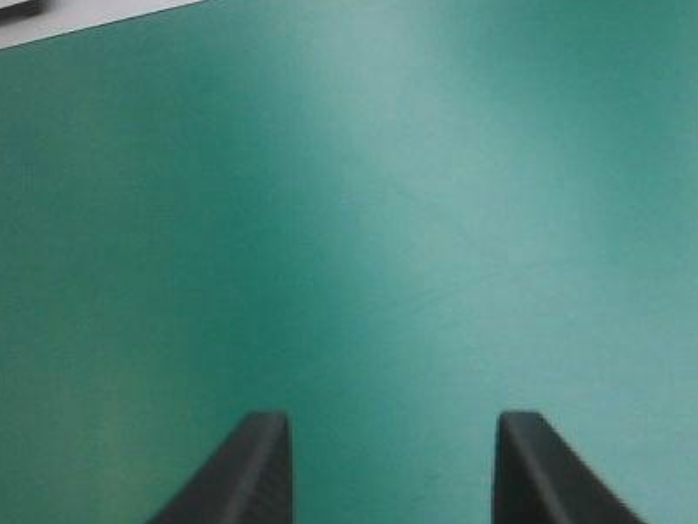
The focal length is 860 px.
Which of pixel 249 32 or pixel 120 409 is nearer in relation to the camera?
pixel 120 409

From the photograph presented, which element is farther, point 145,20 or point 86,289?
point 145,20

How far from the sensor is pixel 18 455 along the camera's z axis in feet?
1.486

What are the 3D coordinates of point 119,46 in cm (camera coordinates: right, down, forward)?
(-17.1, -16.1, 65.0)

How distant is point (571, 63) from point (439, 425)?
0.268 meters

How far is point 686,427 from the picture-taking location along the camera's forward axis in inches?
15.45

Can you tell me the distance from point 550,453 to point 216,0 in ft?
2.031

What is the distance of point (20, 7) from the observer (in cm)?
233.1

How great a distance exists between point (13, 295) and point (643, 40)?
0.423 metres

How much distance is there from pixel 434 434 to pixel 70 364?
0.673ft

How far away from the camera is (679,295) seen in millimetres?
434

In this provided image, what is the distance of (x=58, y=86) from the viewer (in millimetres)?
633

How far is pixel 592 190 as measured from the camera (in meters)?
0.485

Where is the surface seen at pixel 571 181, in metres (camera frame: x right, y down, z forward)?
(0.129, -0.046, 0.493)

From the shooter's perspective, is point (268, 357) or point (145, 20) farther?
point (145, 20)

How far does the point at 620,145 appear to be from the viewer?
502mm

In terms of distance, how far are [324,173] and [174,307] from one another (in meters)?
0.123

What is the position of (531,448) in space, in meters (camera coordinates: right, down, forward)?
(0.022, 0.022, 0.103)

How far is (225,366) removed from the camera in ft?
1.513

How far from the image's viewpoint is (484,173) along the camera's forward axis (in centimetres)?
50.8

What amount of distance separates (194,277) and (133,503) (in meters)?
0.133
